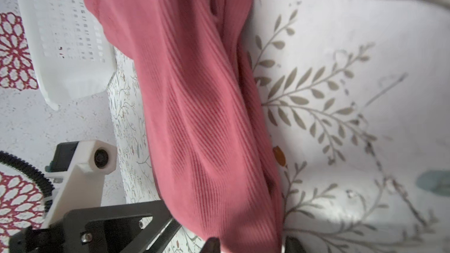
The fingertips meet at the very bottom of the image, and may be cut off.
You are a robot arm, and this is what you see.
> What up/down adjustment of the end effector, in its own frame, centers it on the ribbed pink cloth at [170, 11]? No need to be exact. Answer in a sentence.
The tool-frame vertical offset from the gripper line to the ribbed pink cloth comes out to 9 cm up.
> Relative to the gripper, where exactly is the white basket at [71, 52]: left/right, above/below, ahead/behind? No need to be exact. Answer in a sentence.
The three-part move needed to put the fingertips on the white basket is 29 cm left, 6 cm up and 28 cm forward.
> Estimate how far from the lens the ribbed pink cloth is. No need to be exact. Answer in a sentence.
From the lens, the ribbed pink cloth is about 8 cm away.
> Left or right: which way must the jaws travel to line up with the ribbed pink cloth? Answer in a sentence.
To center on the ribbed pink cloth, the arm must translate left.
